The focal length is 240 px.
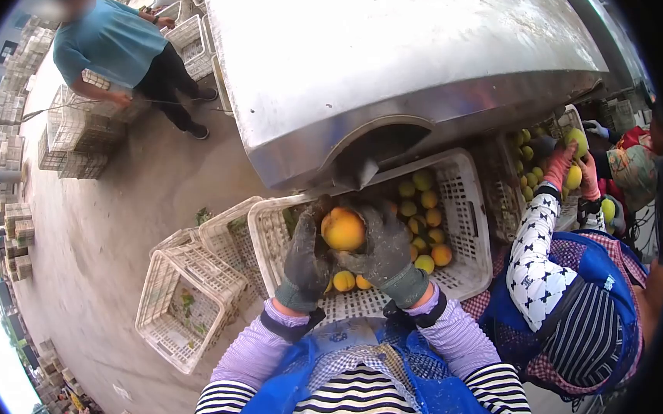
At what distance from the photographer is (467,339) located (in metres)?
0.284

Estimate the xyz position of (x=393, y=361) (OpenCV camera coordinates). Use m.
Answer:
(0.083, 0.194, 0.247)

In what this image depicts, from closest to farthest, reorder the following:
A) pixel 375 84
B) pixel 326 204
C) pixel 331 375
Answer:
pixel 375 84 → pixel 331 375 → pixel 326 204

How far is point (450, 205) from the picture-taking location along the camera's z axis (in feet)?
2.083

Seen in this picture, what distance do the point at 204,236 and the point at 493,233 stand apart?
1192mm

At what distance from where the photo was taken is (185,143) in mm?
1439

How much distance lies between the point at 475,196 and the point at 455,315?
1.002ft

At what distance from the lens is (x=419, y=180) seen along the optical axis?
27.89 inches

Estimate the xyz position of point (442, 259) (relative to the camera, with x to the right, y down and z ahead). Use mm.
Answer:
(334, 153, 643)

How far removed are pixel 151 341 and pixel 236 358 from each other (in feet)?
3.087

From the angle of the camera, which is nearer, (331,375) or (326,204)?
(331,375)

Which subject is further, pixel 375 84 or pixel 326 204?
pixel 326 204

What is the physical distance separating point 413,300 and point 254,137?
11.04 inches

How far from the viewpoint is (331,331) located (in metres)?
0.405

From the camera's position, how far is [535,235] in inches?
12.63

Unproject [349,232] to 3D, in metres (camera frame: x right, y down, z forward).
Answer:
(0.024, 0.033, 0.314)

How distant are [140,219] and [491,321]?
2.331 m

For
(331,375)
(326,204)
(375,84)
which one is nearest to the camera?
(375,84)

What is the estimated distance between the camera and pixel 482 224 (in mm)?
483

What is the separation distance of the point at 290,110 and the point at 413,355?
1.120 feet

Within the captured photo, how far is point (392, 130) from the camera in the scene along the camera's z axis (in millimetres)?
393

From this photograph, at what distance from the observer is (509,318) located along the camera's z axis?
0.339m
